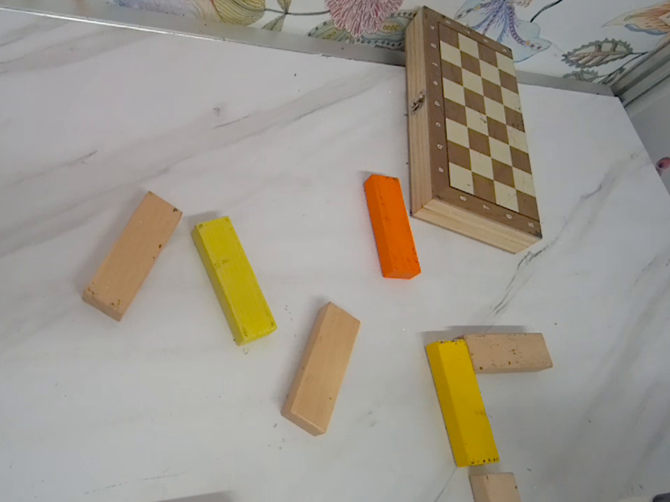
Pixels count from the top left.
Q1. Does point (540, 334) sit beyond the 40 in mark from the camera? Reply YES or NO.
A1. NO

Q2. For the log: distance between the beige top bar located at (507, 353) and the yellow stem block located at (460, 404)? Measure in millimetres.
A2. 72 mm

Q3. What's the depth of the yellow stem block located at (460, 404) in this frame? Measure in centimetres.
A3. 38.7 cm

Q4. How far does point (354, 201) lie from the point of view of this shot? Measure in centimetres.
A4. 44.2 cm

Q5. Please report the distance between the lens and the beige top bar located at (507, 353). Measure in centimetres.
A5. 43.6 cm

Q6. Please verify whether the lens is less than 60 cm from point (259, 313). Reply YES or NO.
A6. YES

